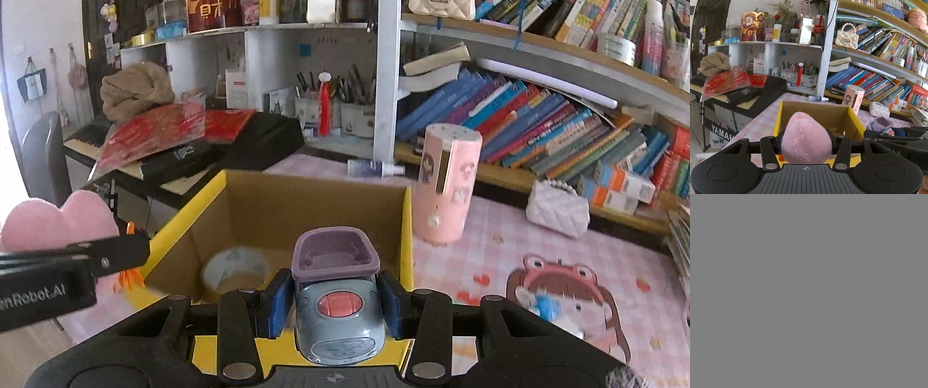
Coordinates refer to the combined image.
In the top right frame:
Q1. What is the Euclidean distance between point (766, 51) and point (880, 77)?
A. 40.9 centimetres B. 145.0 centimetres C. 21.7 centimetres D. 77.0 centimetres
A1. D

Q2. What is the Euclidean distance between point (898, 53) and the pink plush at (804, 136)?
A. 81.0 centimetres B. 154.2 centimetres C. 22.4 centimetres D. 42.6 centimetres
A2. A

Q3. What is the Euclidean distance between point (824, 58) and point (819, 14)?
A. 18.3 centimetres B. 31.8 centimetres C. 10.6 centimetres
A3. B

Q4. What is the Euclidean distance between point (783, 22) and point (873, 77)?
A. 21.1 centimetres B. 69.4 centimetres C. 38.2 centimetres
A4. B

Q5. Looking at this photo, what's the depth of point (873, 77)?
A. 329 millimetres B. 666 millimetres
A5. B

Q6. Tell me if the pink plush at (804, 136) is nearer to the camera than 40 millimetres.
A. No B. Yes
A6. A

